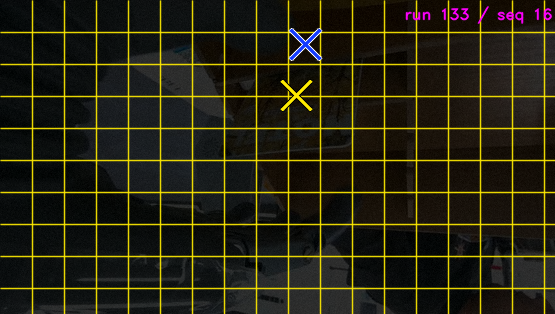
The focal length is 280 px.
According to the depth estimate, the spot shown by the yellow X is 11.5 cm from the camera.
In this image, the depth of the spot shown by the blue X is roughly 12.8 cm.
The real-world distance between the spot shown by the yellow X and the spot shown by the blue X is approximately 3.0 cm.
